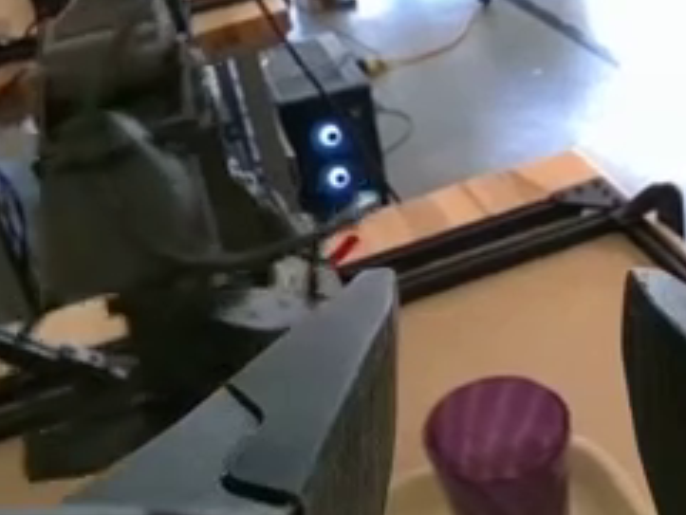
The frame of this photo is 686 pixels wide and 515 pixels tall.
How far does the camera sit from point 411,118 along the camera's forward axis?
2119 mm

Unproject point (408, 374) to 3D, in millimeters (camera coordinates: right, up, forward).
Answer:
(50, -84, 680)

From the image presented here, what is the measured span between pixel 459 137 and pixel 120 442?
4.843ft

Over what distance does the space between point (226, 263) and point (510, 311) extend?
32.1cm

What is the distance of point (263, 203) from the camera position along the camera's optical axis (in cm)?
46.6

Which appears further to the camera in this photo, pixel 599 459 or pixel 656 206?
pixel 656 206

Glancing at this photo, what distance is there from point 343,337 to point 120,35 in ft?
1.216

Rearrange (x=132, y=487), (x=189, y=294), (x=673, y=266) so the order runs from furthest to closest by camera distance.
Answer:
(x=673, y=266)
(x=189, y=294)
(x=132, y=487)

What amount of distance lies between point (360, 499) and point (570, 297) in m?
0.653

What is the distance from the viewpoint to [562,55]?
224.8cm

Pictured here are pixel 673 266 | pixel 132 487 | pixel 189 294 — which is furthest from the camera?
pixel 673 266

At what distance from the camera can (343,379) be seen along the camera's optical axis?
7.6 centimetres

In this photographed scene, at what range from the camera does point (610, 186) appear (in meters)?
0.776

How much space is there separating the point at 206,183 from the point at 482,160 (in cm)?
154.1

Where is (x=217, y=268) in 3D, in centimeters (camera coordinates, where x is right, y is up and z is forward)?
(-5.8, -0.4, 44.6)

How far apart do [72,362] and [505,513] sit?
0.347 metres

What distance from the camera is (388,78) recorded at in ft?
7.544

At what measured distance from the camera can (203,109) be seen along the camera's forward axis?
1.444 feet

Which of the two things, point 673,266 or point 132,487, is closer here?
point 132,487

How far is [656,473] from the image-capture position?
94 millimetres

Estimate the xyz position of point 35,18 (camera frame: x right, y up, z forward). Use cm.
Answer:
(-44.9, 35.4, 137.7)

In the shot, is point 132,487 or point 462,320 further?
point 462,320

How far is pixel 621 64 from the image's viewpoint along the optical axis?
7.094ft
